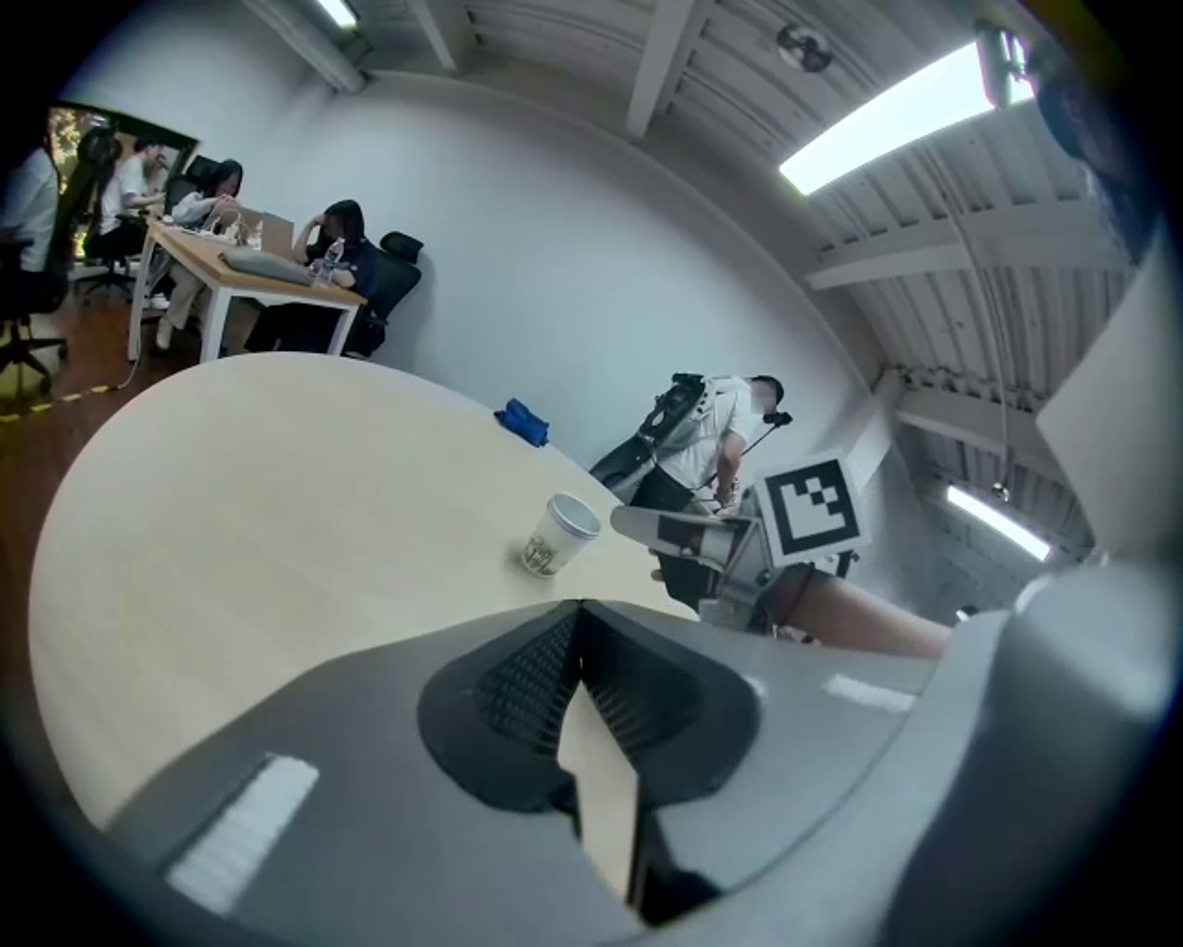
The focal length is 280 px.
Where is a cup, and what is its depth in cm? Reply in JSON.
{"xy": [555, 537], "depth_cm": 31.1}
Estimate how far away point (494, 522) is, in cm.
36.5
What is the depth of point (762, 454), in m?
1.977
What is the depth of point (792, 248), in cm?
134.5
